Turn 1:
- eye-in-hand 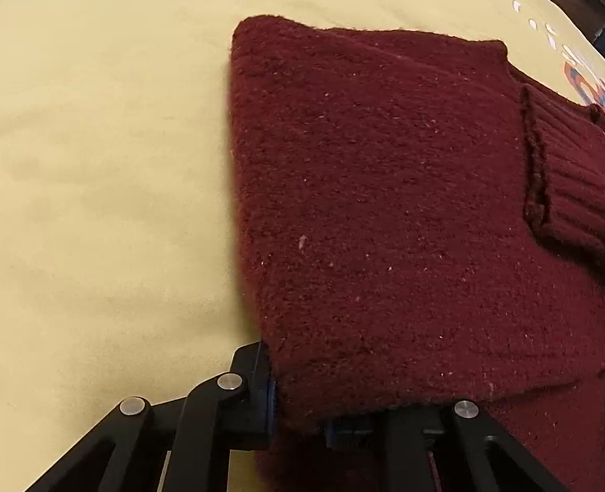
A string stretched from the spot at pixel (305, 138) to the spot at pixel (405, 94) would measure 6 cm.
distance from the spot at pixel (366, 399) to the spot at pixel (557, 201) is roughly 17 cm
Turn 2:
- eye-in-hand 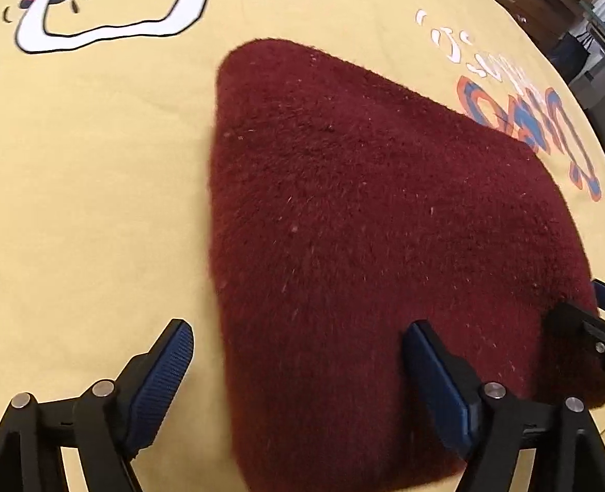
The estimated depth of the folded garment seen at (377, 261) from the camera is 12 cm.
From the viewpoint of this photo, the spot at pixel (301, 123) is 13 cm away.
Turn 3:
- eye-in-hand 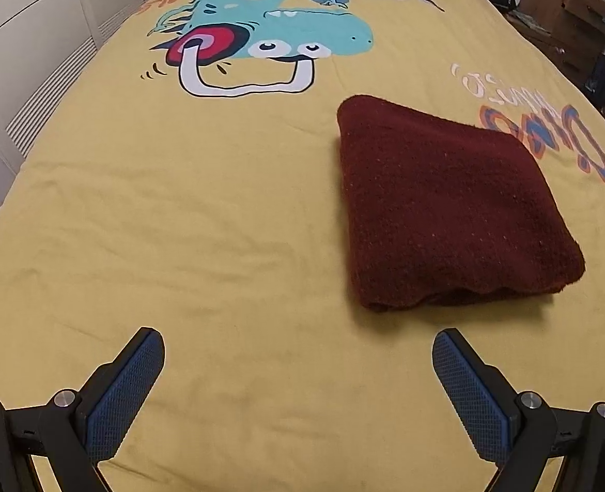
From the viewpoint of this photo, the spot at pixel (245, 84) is 47 cm away.
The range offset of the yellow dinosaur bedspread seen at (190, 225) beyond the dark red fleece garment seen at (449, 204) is 7 cm.
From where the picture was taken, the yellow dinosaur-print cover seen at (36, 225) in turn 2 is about 16 cm away.
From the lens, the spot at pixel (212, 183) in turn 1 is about 12 cm away.
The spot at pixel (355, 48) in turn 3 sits 54 cm from the camera.
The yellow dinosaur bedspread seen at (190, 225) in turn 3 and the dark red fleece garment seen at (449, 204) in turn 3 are 27 cm apart.
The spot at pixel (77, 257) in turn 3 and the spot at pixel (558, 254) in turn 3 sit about 54 cm from each other.
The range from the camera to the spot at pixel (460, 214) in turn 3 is 26 cm.
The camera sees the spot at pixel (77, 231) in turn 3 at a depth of 34 cm.
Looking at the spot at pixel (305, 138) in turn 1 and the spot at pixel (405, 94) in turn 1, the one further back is the spot at pixel (405, 94) in turn 1.
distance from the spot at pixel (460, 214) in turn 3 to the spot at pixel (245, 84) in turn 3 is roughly 39 cm
